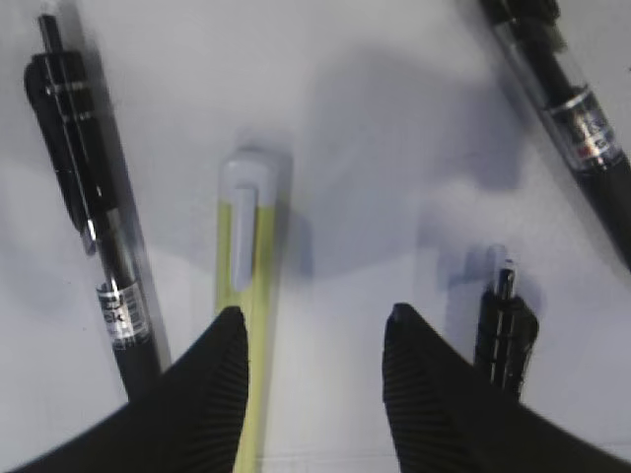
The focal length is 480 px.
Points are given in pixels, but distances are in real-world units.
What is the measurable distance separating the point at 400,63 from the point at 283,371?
10.1 cm

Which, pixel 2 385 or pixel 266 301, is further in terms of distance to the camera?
pixel 2 385

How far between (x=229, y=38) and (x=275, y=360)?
9.7cm

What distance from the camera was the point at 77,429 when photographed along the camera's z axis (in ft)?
0.572

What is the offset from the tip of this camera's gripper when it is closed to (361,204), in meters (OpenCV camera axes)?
(0.013, -0.029, 0.014)

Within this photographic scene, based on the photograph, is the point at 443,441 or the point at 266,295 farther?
the point at 266,295

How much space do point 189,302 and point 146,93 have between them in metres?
0.064

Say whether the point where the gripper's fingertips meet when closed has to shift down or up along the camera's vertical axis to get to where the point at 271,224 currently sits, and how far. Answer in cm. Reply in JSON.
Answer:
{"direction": "up", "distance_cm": 2.4}

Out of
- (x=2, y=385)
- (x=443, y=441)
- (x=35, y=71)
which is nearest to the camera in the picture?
(x=443, y=441)

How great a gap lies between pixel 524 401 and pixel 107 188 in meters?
0.140

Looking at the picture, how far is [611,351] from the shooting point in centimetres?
14.3

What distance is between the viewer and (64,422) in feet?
0.570

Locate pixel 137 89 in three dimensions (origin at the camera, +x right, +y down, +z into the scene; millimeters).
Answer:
(-48, -34, 130)

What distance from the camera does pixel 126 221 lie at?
0.142 meters

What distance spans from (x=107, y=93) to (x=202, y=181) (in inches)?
1.33

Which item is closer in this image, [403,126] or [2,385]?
[403,126]

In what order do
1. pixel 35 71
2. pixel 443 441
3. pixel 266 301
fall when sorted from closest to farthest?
pixel 443 441, pixel 35 71, pixel 266 301

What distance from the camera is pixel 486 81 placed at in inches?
4.77

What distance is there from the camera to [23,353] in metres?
0.164

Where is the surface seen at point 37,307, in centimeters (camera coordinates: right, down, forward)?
(-9.0, 2.9, 15.7)

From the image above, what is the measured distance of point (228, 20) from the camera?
4.80 inches

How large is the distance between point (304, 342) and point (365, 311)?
22 millimetres

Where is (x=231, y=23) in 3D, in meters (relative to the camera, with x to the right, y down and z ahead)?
(-0.022, -0.049, 0.122)

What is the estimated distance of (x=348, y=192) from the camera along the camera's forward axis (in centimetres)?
13.4

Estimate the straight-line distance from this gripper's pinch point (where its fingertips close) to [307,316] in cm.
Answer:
2.9

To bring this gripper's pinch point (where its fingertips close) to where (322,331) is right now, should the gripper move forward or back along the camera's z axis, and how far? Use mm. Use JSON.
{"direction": "forward", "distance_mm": 30}

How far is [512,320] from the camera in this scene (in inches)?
5.24
